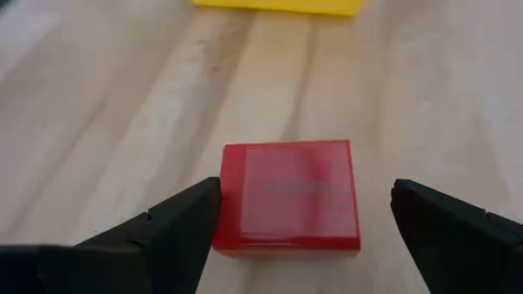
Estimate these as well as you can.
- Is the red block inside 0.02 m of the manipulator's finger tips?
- Yes.
